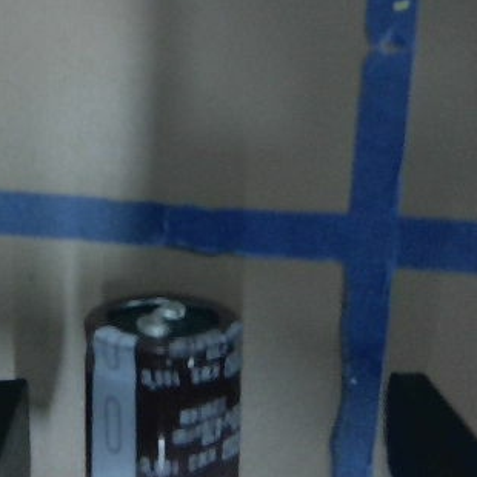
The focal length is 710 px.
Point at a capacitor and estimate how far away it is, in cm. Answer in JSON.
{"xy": [163, 353], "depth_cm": 13.2}
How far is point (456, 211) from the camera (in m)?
0.151
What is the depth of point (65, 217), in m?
0.160
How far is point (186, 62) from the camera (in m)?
0.154
